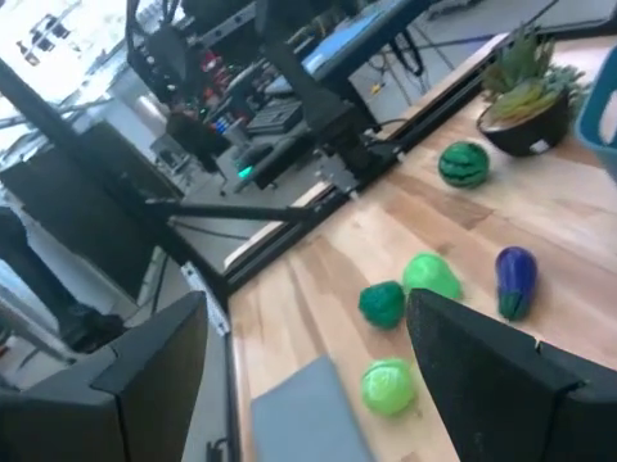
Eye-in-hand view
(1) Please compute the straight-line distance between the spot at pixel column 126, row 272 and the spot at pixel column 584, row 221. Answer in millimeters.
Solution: 4268 millimeters
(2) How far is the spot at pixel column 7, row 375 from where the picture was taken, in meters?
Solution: 3.969 meters
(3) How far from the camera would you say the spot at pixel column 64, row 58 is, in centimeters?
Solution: 415.3 centimeters
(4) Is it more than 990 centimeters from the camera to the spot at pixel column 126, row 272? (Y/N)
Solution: N
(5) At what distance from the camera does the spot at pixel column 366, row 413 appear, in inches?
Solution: 16.2 inches
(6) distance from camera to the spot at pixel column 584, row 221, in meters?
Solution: 0.427 meters
